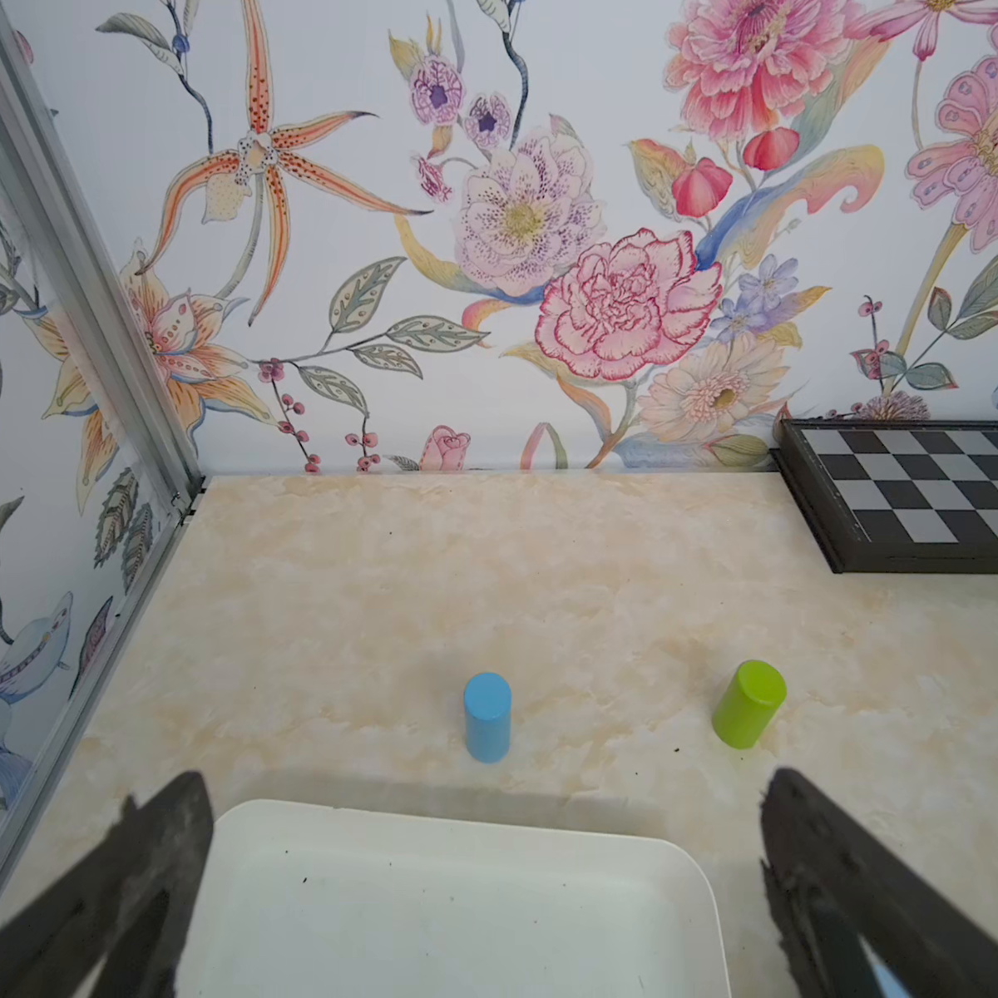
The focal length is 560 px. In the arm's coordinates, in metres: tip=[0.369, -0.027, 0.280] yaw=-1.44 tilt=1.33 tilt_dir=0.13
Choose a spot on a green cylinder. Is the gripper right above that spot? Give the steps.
Green cylinder: at (757, 691)
Where the gripper would land: below the image
Offset right in the image ≈ 0.163 m
Offset up in the image ≈ 0.144 m
Image right, in the arm's axes = (cos(yaw), sin(yaw)) = (cos(-1.44), sin(-1.44)) = (0.130, -0.991)
Image up, in the arm's axes = (-sin(yaw), cos(yaw)) = (0.991, 0.130)
Move = offset right · image right + offset up · image up = 0.163 · (0.130, -0.991) + 0.144 · (0.991, 0.130) = (0.164, -0.143) m
New position = tip + move = (0.369, -0.027) + (0.164, -0.143) = (0.533, -0.170) m
Distance to move = √(0.164² + (-0.143)²) = 0.218 m
Lined up (within 0.02 m)? 0.218 ≥ 0.02, so no
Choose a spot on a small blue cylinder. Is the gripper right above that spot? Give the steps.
Small blue cylinder: at (485, 691)
Where the gripper would land: below the image
Offset right in the image ≈ -0.003 m
Offset up in the image ≈ 0.144 m
Image right, in the arm's axes = (cos(yaw), sin(yaw)) = (cos(-1.44), sin(-1.44)) = (0.130, -0.991)
Image up, in the arm's axes = (-sin(yaw), cos(yaw)) = (0.991, 0.130)
Move = offset right · image right + offset up · image up = -0.003 · (0.130, -0.991) + 0.144 · (0.991, 0.130) = (0.142, 0.022) m
New position = tip + move = (0.369, -0.027) + (0.142, 0.022) = (0.511, -0.005) m
Distance to move = √(0.142² + 0.022²) = 0.144 m
Lined up (within 0.02 m)? 0.144 ≥ 0.02, so no
